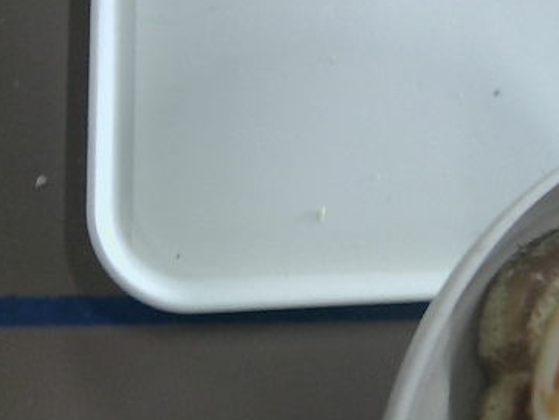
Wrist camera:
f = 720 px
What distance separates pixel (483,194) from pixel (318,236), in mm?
about 71 millimetres
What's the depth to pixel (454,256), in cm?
about 27.7 centimetres
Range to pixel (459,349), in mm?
about 176 millimetres
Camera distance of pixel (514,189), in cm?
about 28.6 centimetres
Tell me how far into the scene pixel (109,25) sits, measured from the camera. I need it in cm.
about 25.0 centimetres
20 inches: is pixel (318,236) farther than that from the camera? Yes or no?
no
